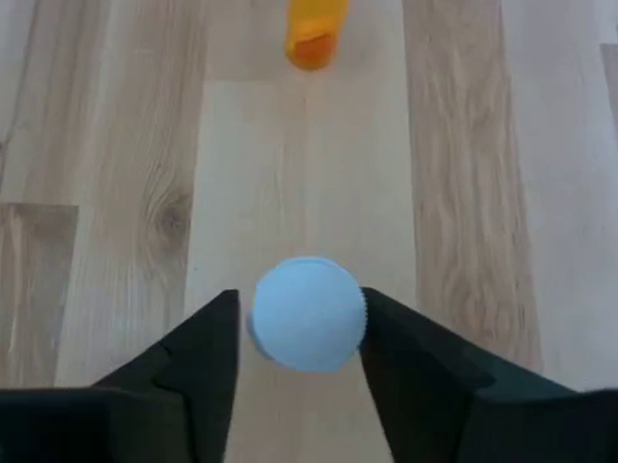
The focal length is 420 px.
Discarding the one that sits lower in the picture, which of the white cap at (x=308, y=315) or the orange bottle at (x=322, y=25) is kept?
the orange bottle
Cutting away the image from the top down, is the white cap at (x=308, y=315) gone before the orange bottle at (x=322, y=25)?
no
